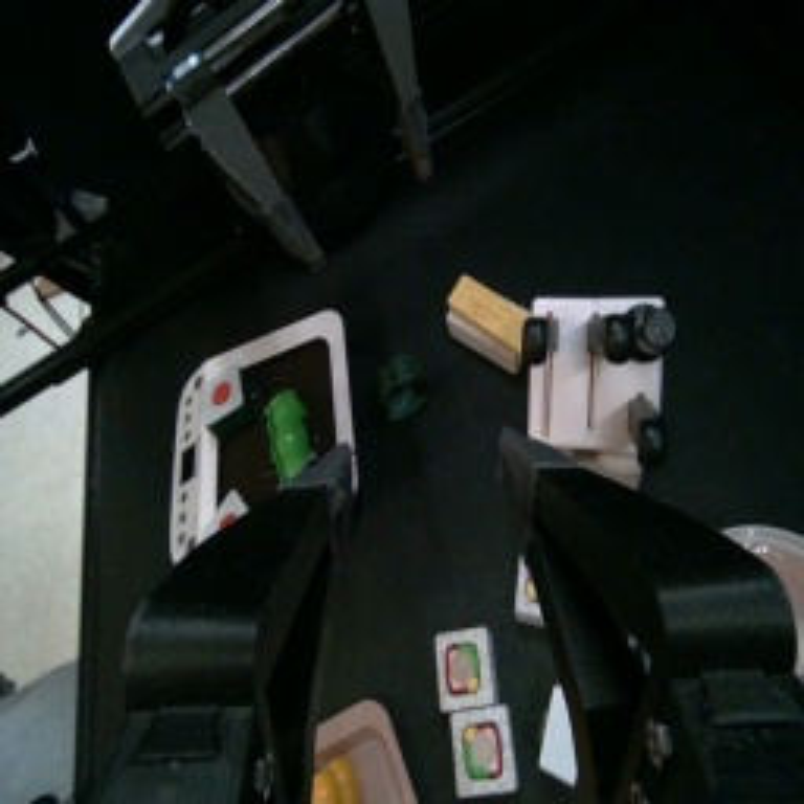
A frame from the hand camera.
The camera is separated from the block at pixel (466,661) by 33.1 cm.
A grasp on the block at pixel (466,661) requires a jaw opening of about 3.6 cm.
